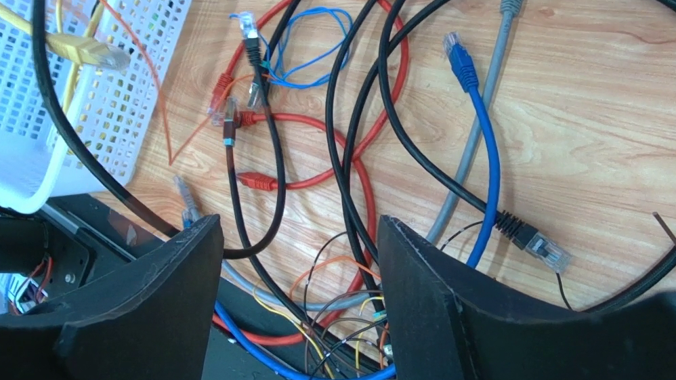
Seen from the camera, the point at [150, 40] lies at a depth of 405mm.
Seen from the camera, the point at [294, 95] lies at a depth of 370mm.
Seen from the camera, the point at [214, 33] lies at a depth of 431mm.
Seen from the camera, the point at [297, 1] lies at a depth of 373mm.
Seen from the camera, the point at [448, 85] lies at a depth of 311mm.
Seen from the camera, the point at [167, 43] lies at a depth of 431mm.
